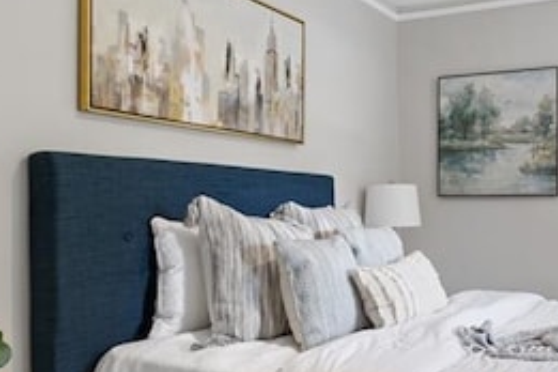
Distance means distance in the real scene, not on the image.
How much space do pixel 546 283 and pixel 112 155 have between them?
2.79m

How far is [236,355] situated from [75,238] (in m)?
0.69

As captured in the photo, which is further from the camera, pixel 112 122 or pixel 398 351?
pixel 112 122

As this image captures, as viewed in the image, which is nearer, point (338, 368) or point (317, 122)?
point (338, 368)

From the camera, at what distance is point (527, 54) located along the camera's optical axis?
4.00 m

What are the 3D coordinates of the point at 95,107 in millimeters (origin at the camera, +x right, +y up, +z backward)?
(-648, 284, -2517)

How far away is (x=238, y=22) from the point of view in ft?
10.2

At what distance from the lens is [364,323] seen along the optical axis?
231cm

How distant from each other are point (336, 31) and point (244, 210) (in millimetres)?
1527

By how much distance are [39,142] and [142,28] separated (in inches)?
24.7

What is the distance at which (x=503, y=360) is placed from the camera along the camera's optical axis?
1.79 m

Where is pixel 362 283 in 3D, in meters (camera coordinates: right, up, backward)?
(0.32, -0.37, -2.31)

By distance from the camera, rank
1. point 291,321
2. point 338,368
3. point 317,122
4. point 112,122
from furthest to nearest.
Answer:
point 317,122 > point 112,122 > point 291,321 > point 338,368

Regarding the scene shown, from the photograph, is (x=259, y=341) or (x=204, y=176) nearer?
(x=259, y=341)

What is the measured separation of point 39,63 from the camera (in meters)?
2.39

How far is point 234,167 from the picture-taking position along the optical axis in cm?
299

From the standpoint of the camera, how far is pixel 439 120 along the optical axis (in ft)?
14.3

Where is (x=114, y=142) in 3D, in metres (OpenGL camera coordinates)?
(-0.61, 0.17, -2.63)

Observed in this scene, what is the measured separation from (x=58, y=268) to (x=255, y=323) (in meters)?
0.66

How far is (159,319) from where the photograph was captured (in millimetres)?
2426

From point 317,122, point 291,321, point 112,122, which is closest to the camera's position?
point 291,321

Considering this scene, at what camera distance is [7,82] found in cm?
230

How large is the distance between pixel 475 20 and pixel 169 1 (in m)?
2.35
